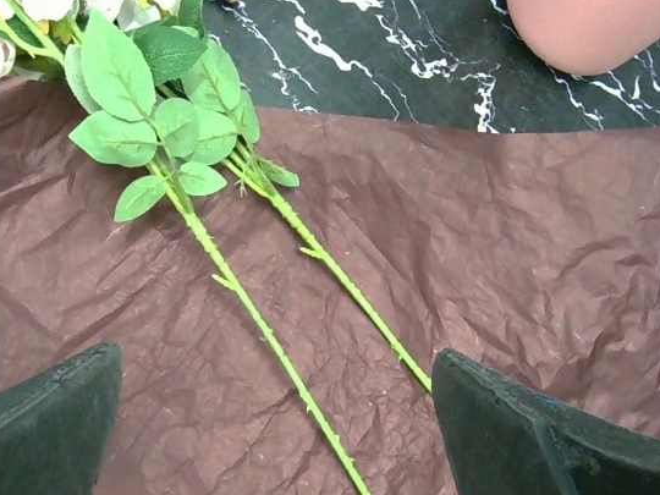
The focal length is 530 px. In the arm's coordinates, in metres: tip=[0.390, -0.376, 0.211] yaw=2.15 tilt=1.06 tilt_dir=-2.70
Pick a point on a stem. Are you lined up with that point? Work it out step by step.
Stem: pixel (182, 203)
Going straight down, the gripper lands at: (205, 369)
Gap right in the picture: about -0.020 m
Gap up in the picture: about 0.092 m
Picture right, in the arm's axes = (cos(yaw), sin(yaw)) = (cos(2.15), sin(2.15)) = (-0.547, 0.837)
Picture up, in the arm's axes = (-sin(yaw), cos(yaw)) = (-0.837, -0.547)
Move = gap right * picture right + gap up * picture up = -0.020 * (-0.547, 0.837) + 0.092 * (-0.837, -0.547) = (-0.066, -0.067) m
Goal = tip + move = (0.390, -0.376) + (-0.066, -0.067) = (0.324, -0.443) m
Length of the move = sqrt((-0.066)^2 + (-0.067)^2) = 0.094 m
Lined up (within 0.02 m)? 0.094 >= 0.02, so no
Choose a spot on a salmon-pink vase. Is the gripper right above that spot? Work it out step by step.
Salmon-pink vase: pixel (584, 33)
Going straight down, the gripper lands at: (205, 369)
Gap right in the picture: about 0.260 m
Gap up in the picture: about 0.242 m
Picture right, in the arm's axes = (cos(yaw), sin(yaw)) = (cos(2.15), sin(2.15)) = (-0.547, 0.837)
Picture up, in the arm's axes = (-sin(yaw), cos(yaw)) = (-0.837, -0.547)
Move = gap right * picture right + gap up * picture up = 0.260 * (-0.547, 0.837) + 0.242 * (-0.837, -0.547) = (-0.345, 0.085) m
Goal = tip + move = (0.390, -0.376) + (-0.345, 0.085) = (0.045, -0.291) m
Length of the move = sqrt((-0.345)^2 + 0.085^2) = 0.355 m
Lined up (within 0.02 m)? 0.355 >= 0.02, so no
